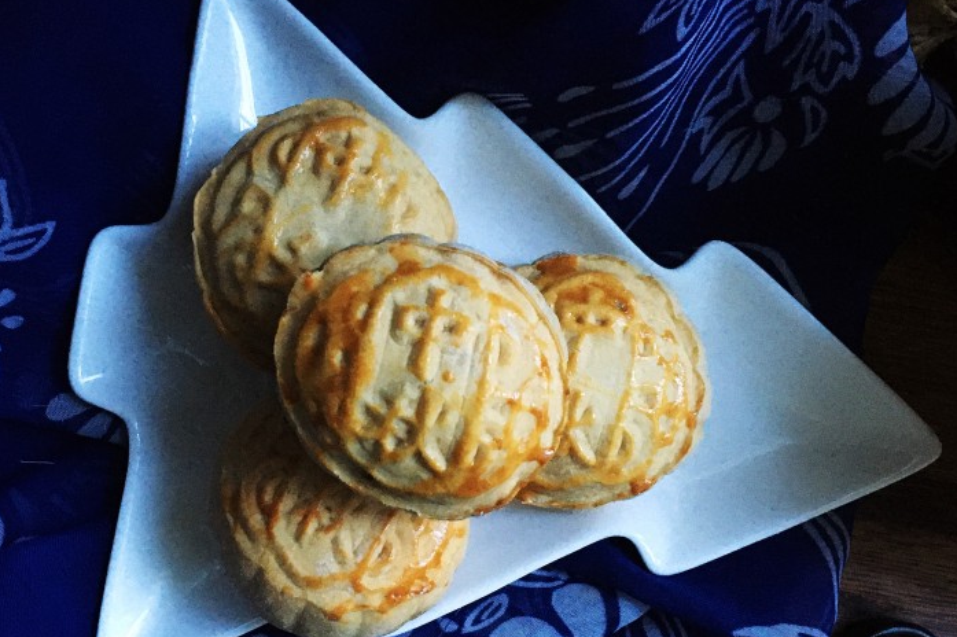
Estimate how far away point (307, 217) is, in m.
0.271
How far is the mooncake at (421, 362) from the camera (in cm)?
24.4
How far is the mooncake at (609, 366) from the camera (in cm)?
27.6
